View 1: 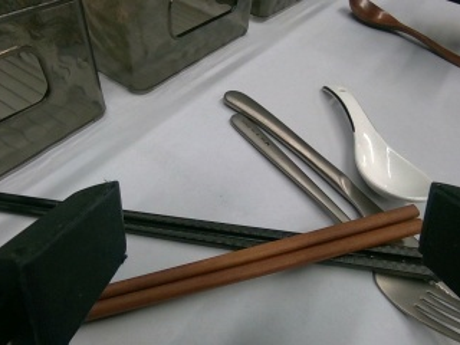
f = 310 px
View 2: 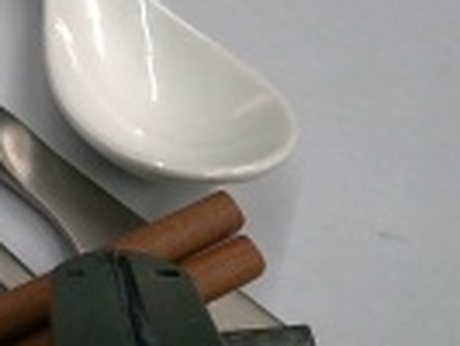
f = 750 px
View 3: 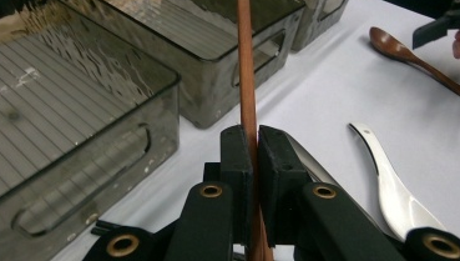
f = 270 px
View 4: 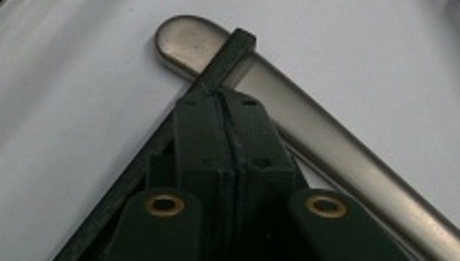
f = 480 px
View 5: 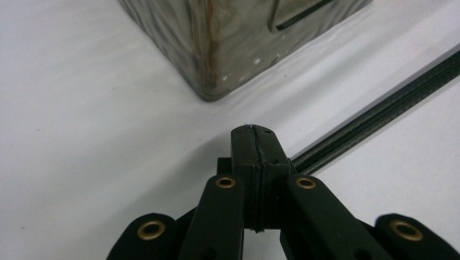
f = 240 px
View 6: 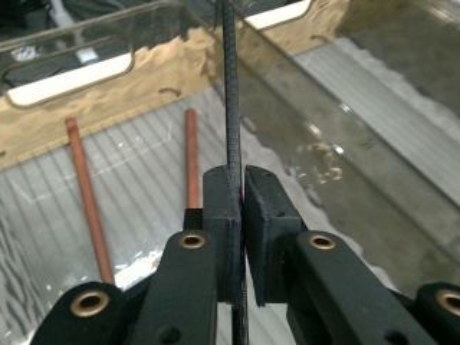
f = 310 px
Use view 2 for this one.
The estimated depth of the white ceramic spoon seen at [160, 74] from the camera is 15.1 cm.
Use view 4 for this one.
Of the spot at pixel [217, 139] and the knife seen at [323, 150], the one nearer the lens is the spot at pixel [217, 139].
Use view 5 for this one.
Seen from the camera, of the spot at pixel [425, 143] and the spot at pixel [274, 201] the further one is the spot at pixel [425, 143].
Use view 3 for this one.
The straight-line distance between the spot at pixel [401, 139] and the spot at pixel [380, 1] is 35.6 cm.
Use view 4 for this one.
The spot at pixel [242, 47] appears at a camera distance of 12.9 cm.
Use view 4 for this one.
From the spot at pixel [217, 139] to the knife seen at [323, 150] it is 4.4 cm.
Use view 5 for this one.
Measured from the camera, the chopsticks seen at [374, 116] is 12.9 cm away.
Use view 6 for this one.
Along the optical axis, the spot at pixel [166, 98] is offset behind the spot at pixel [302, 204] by 5.7 cm.
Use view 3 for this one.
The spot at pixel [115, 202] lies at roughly 19.1 cm from the camera.
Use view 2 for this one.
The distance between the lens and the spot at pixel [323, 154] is 17.1 cm.
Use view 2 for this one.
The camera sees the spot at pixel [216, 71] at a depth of 15.7 cm.
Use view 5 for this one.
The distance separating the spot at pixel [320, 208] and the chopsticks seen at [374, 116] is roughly 9.7 cm.
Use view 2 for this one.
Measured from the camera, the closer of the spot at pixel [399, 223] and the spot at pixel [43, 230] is the spot at pixel [43, 230].
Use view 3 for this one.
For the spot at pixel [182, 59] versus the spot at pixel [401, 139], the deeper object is the spot at pixel [401, 139].
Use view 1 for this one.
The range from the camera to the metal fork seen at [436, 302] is 14.5 cm.
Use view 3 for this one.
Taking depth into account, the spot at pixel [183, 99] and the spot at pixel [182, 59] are 4.3 cm apart.
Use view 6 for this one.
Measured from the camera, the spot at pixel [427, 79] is 28.9 cm away.
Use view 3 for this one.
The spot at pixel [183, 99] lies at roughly 23.5 cm from the camera.
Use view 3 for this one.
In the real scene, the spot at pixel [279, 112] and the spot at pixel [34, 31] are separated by 28.6 cm, point to point.
